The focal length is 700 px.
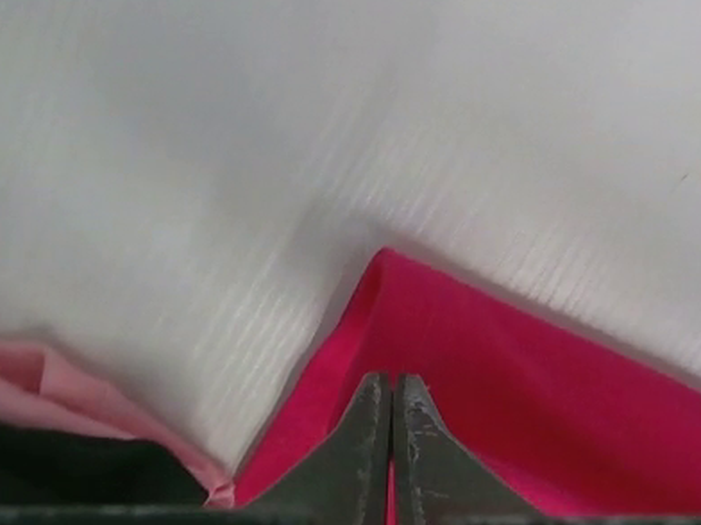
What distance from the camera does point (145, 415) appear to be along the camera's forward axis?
199 mm

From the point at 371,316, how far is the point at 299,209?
0.035 meters

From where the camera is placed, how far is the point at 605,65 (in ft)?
0.585

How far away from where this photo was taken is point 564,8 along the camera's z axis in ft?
0.576

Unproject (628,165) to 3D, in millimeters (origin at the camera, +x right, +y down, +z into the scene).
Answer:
(75, -26, 186)

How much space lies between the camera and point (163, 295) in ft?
0.632

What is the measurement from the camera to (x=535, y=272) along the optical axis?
0.194 metres

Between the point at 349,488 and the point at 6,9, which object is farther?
the point at 6,9

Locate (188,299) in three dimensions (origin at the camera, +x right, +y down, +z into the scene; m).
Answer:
(-0.044, 0.010, 0.193)

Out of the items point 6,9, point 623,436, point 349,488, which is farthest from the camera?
point 623,436

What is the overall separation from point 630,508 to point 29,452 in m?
0.165

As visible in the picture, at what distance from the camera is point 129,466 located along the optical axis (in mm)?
181

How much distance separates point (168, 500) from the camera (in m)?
0.179

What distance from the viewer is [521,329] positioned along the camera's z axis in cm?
19.7

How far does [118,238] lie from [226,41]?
5.7 cm

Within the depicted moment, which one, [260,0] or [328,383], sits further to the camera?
[328,383]

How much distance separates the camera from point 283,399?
20.3 centimetres

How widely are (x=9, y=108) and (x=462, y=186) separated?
0.114 m

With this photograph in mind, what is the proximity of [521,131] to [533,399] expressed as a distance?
2.96 inches

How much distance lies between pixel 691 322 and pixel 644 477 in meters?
0.048

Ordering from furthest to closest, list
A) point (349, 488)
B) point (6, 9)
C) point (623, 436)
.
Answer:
point (623, 436) → point (6, 9) → point (349, 488)

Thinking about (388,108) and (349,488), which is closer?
(349,488)

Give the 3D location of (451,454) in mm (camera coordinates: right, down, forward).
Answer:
(14, 27, 96)
